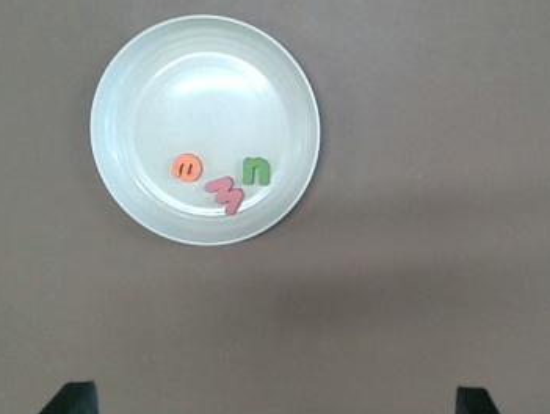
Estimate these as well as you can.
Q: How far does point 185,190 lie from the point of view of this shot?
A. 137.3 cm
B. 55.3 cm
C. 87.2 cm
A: B
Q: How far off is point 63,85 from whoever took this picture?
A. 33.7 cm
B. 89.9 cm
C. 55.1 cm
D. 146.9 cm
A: C
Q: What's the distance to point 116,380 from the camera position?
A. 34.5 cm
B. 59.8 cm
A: B
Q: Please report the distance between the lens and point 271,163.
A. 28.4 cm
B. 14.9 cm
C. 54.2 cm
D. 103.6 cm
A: C
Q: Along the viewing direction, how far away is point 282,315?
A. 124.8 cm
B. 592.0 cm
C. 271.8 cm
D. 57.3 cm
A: D
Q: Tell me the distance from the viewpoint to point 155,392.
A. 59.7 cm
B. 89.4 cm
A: A
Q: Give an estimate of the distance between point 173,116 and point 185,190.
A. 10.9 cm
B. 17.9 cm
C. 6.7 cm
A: C
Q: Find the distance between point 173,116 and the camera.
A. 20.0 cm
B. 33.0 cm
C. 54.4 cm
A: C
